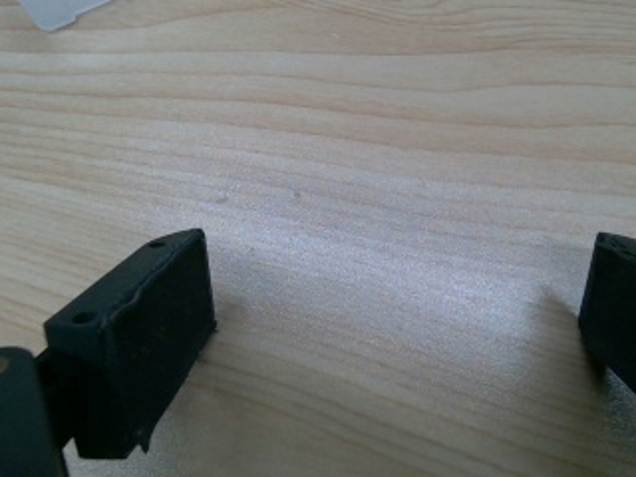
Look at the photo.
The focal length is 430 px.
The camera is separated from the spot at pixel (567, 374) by 3.6in.
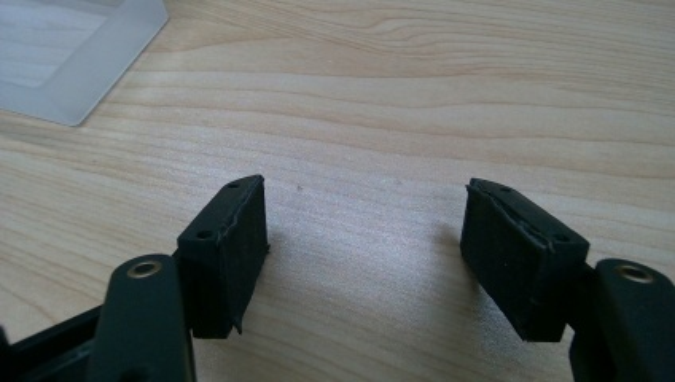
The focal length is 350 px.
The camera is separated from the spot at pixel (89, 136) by 5.0in.
